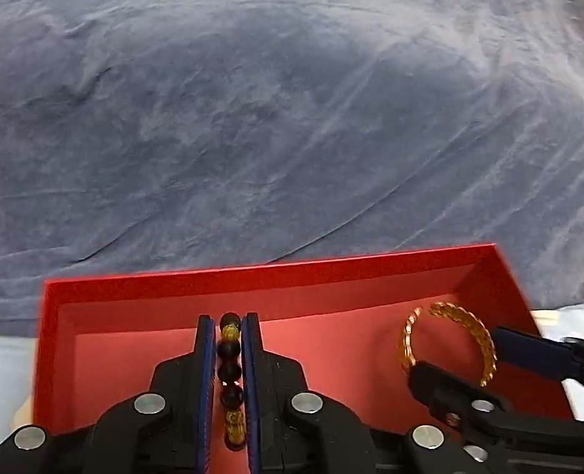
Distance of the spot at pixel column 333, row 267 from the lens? The depth is 18.3 centimeters.
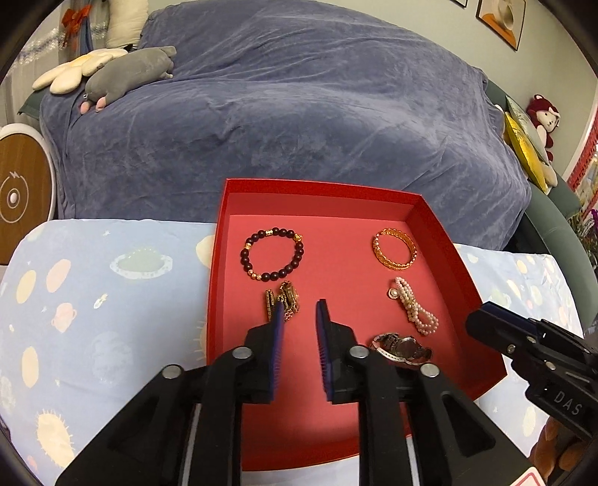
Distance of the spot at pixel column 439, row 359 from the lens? The depth is 18.1 centimeters.
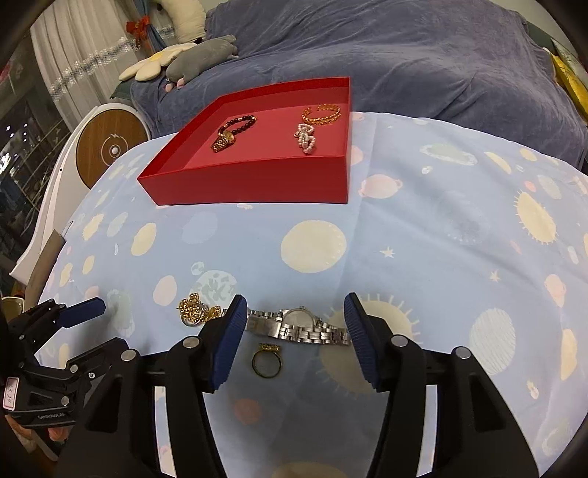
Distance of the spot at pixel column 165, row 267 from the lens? The depth is 19.3 centimeters.
